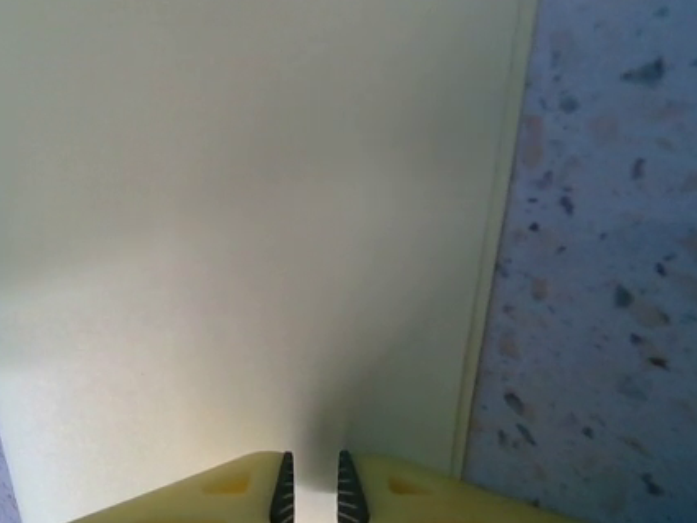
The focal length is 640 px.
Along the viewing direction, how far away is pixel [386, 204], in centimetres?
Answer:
7.3 cm.
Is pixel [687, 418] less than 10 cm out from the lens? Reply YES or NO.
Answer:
YES
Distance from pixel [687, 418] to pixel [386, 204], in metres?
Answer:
Approximately 0.036 m.
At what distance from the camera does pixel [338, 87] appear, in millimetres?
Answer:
Looks like 72 mm.
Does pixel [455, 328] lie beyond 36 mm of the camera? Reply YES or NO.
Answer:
YES
